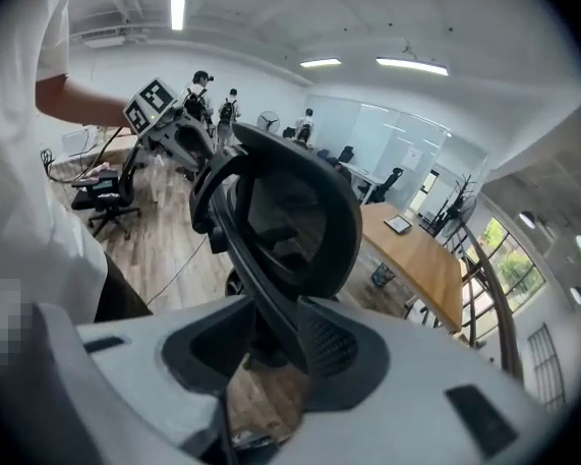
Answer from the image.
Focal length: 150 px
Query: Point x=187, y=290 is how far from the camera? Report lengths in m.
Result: Roughly 1.011 metres.
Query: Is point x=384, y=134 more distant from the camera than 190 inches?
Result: Nope.
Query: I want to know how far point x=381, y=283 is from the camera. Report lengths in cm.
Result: Roughly 171.5 centimetres.
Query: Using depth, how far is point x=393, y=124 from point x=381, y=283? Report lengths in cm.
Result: Roughly 334.2 centimetres.
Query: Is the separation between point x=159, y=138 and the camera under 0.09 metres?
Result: Nope.
